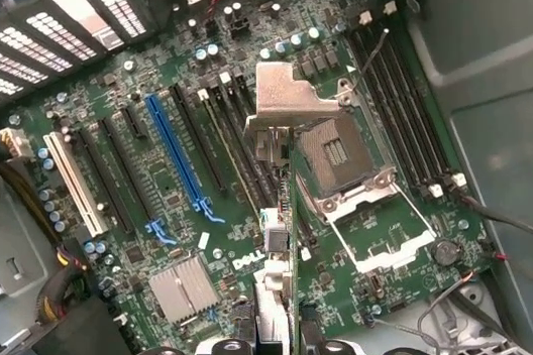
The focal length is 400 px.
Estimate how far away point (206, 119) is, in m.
0.32
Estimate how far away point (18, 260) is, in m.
0.27
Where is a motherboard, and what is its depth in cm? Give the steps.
Pixel: (148, 173)
Edge pixels: (71, 239), (436, 107)
Size in the image = √((436 - 71)² + (239 - 107)²) = 388 px
Real size ≈ 31.3 cm
Depth = focal length · real size / size in the image = 400 · 31.3 / 388 = 32.3 cm
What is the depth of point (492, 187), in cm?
30.0
